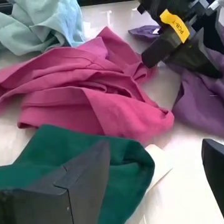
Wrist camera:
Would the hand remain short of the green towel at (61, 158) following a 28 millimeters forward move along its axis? yes
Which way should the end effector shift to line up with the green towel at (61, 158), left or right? left
